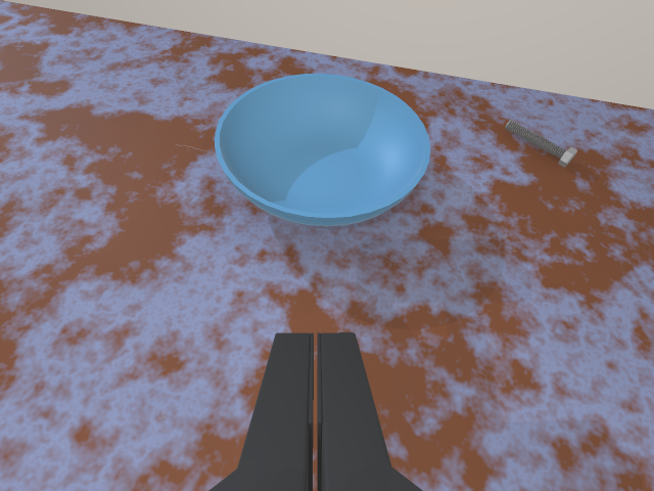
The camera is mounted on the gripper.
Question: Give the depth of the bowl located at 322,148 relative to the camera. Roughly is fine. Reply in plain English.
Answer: By my estimate, the bowl located at 322,148 is 0.30 m from the camera.

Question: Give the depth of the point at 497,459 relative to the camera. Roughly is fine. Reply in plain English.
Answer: By my estimate, the point at 497,459 is 0.19 m from the camera.

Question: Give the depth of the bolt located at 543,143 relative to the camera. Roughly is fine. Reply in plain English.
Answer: By my estimate, the bolt located at 543,143 is 0.31 m from the camera.

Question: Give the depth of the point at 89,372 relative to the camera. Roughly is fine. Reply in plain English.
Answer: By my estimate, the point at 89,372 is 0.20 m from the camera.

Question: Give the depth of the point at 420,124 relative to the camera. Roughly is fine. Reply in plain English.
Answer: By my estimate, the point at 420,124 is 0.27 m from the camera.

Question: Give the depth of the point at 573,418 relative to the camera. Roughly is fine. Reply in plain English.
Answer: By my estimate, the point at 573,418 is 0.20 m from the camera.

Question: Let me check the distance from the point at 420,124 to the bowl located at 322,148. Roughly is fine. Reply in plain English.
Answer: Measured point to point, the point at 420,124 and the bowl located at 322,148 are 0.07 m apart.

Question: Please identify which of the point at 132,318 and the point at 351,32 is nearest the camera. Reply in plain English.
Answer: Depth-wise, of the point at 132,318 and the point at 351,32, the nearer is the point at 132,318.

